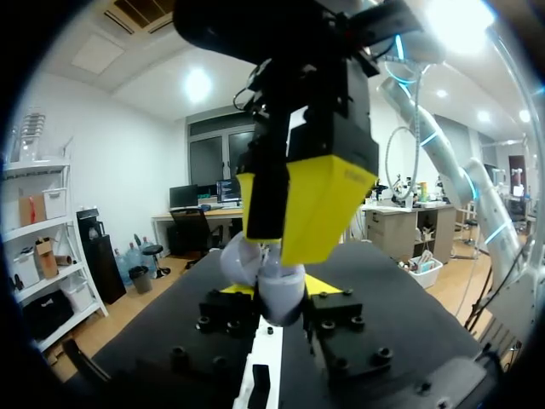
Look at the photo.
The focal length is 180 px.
From the viewpoint of this photo, pixel column 356, row 234 is 223 centimeters away.
From the viewpoint of this photo, pixel column 410, row 313 is 23 centimeters away.
The depth of pixel column 127, row 217 is 176 centimeters.
The camera depth at pixel column 169, row 172 is 273 centimeters.
As for pixel column 152, row 247 and pixel column 157, row 124, the farther away is pixel column 157, row 124.
Pixel column 278, row 360 lies at roughly 19 centimeters from the camera.
Measured point to point, pixel column 127, row 217 and pixel column 278, row 360 are 259 centimeters apart.
The actual distance between pixel column 157, row 124 and pixel column 152, row 247 is close to 204 centimeters.
